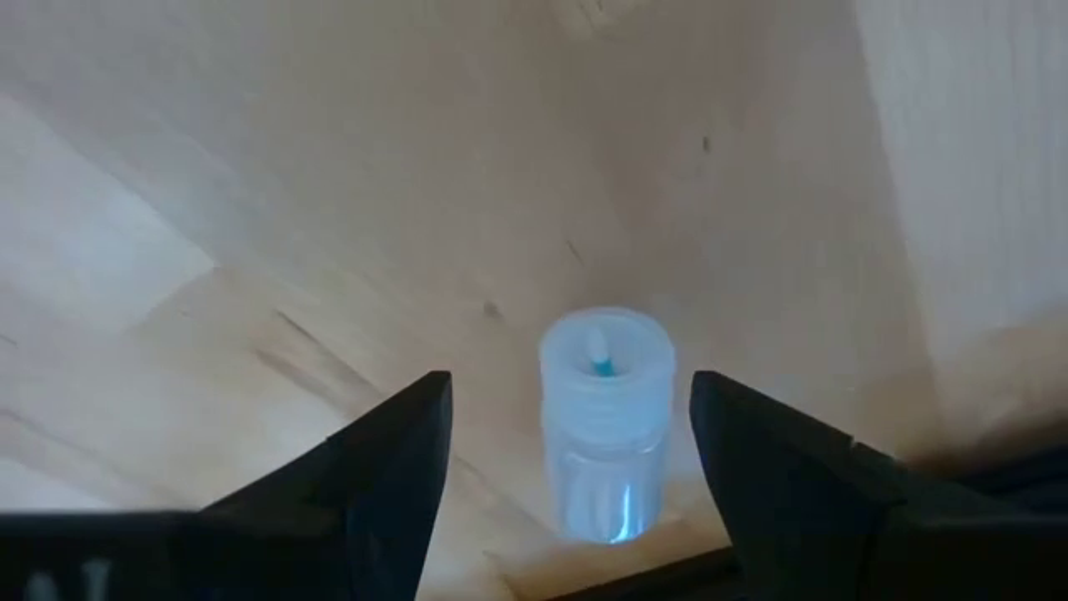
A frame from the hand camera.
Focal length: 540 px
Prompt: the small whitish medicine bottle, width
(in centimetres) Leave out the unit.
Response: 3.7

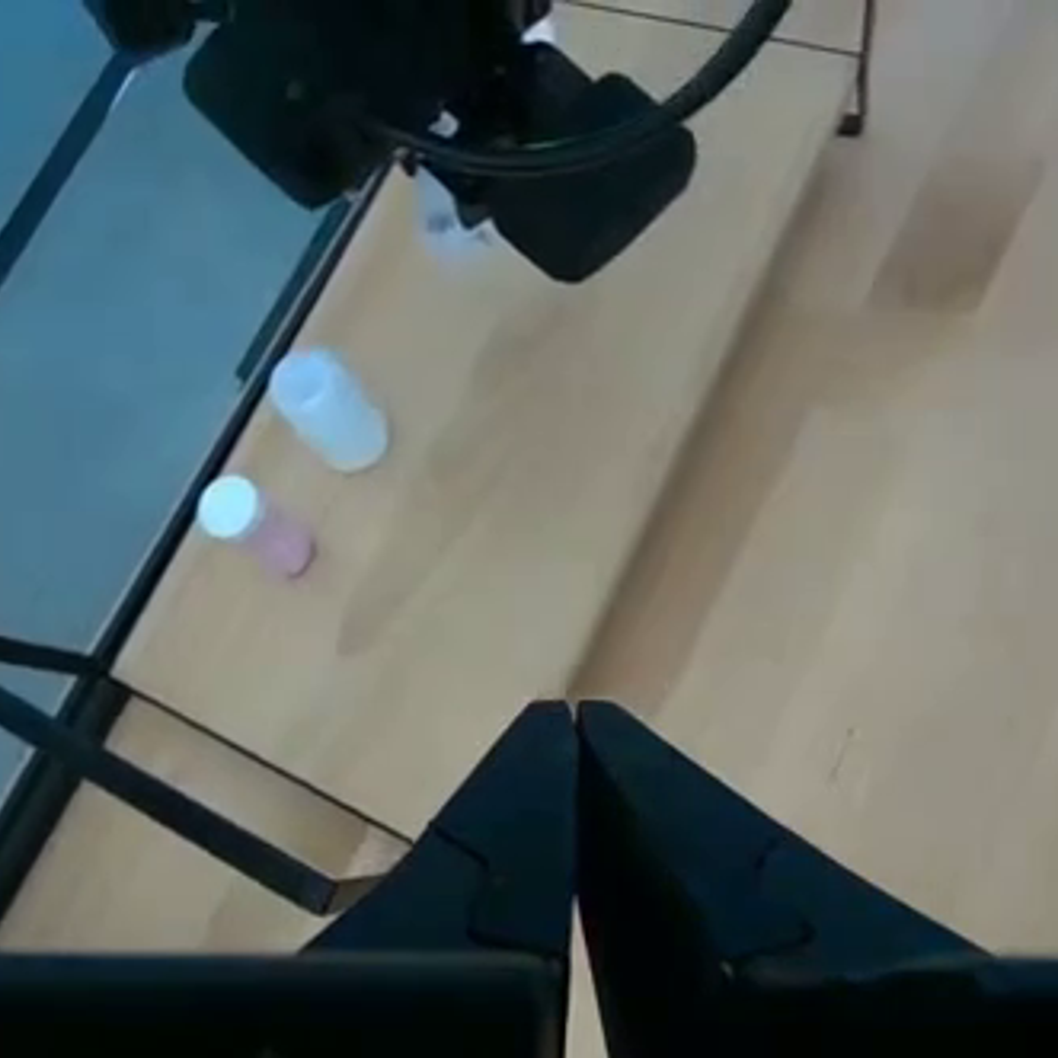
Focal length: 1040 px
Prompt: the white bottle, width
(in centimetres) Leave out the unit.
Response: 3.6

